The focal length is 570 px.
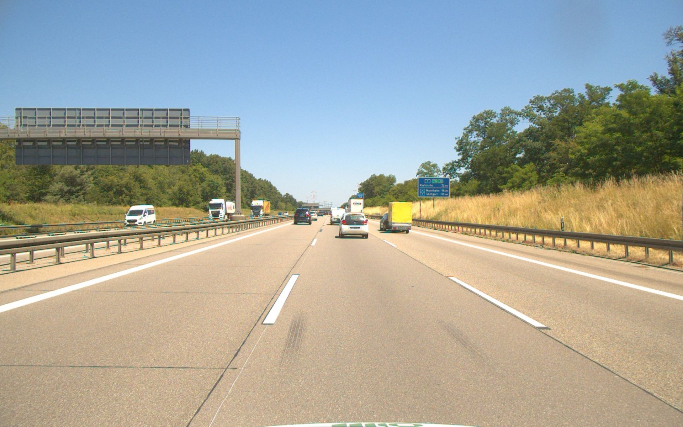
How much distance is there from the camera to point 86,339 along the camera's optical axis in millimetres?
6403

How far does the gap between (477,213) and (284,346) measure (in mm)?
46047

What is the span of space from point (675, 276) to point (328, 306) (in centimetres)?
1018

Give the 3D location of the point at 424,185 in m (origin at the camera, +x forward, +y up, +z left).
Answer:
(75.93, 3.10, -10.20)

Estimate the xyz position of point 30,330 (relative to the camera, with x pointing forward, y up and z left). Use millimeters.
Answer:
(6879, -1372, 3797)

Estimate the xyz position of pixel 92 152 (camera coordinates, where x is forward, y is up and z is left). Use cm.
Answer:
(4825, 463, 2138)

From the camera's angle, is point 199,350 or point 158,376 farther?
point 199,350

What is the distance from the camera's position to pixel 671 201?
21.5 m

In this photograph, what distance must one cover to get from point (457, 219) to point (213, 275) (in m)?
43.9

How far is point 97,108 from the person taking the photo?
48.2m

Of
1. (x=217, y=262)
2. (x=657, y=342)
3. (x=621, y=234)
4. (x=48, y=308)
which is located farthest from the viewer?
(x=621, y=234)

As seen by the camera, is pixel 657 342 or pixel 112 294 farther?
pixel 112 294

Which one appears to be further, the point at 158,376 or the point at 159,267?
the point at 159,267

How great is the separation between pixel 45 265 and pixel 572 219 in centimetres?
2382

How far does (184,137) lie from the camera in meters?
47.5

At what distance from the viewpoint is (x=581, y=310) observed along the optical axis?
8989mm

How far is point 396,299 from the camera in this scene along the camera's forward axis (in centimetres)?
983

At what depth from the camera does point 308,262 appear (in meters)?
16.8

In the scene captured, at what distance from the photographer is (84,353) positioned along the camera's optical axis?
19.2 feet

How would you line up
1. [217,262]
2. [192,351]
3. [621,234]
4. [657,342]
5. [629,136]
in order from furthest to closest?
[629,136] > [621,234] > [217,262] > [657,342] > [192,351]

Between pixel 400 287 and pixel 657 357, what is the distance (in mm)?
5704

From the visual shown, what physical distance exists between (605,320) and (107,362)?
661 centimetres

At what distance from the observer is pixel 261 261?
16385 millimetres
